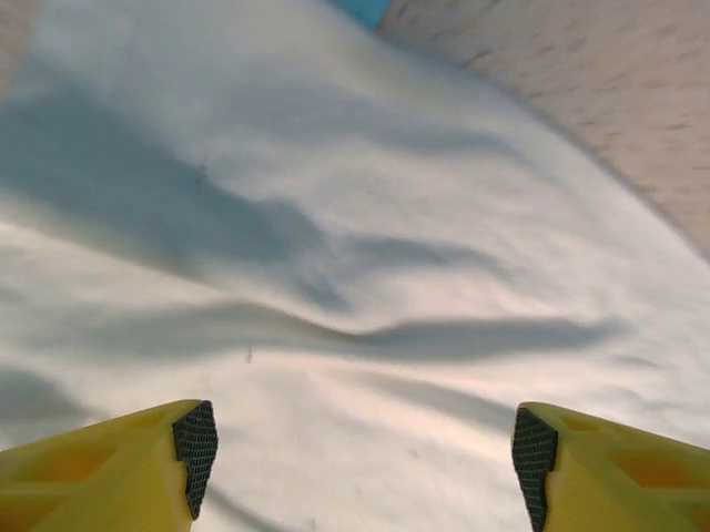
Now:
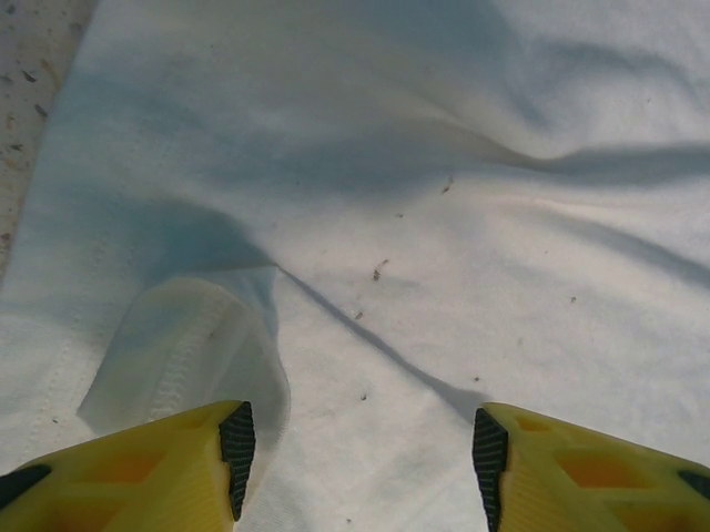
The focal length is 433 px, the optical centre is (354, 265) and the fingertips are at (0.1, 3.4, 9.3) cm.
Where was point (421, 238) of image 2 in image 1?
[238, 396]
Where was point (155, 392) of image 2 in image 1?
out of view
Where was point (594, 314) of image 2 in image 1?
[438, 466]
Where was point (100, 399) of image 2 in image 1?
out of view
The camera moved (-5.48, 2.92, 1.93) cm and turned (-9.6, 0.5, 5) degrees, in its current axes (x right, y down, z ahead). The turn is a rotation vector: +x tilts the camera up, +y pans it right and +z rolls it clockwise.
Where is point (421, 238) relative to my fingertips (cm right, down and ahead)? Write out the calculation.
Same point in image 1: (238, 396)
Lens distortion: small
Without the rotation = (238, 396) rotated by (9.6, -0.5, -5) degrees = (247, 330)
Shift in x = 247 − 421 = -174 px
Pixels from centre = 247 − 354 = -107 px
Depth = (focal length × move right − pixels from centre × move ahead) ÷ shift = (433 × (-5.48) − (-107) × 1.93) ÷ (-174) = (-2372.84 − (-206.51)) ÷ (-174) = -2166.33 ÷ (-174) = 12.5 cm
Right of the camera = (x − centre x) × depth ÷ focal length = (421 − 354) × 12.5 ÷ 433 = 1.9 cm
Down from the camera = (y − centre y) × depth ÷ focal length = (238 − 265) × 12.5 ÷ 433 = -0.8 cm
From the fingertips = (right, down, depth) − fingertips = (1.9, -0.8, 12.5) − (0.1, 3.4, 9.3) = (1.8, -4.2, 3.2) cm
Between the fingers? no
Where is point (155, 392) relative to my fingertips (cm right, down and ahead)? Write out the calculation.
Same point in image 1: out of view, so can't triangulate
Depth by eye ≈ 10.6 cm
Right of the camera = (x − centre x) × depth ÷ focal length = (155 − 354) × 10.6 ÷ 433 = -4.9 cm
Down from the camera = (y − centre y) × depth ÷ focal length = (392 − 265) × 10.6 ÷ 433 = 3.1 cm
From the fingertips = (right, down, depth) − fingertips = (-4.9, 3.1, 10.6) − (0.1, 3.4, 9.3) = (-5.0, -0.3, 1.3) cm
Between the fingers? no
